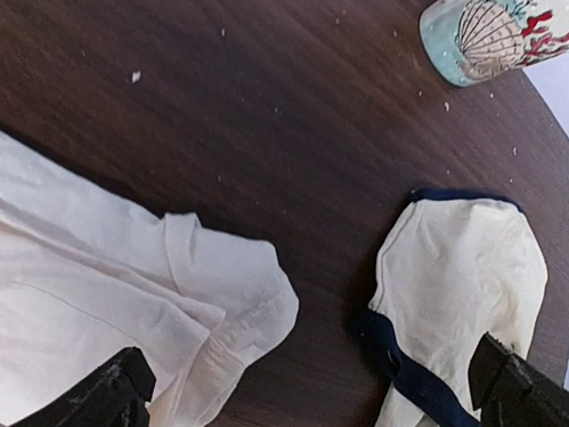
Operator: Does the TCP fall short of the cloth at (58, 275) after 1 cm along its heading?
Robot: Yes.
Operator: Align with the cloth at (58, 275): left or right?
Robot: Left.
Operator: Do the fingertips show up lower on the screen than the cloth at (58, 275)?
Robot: Yes.
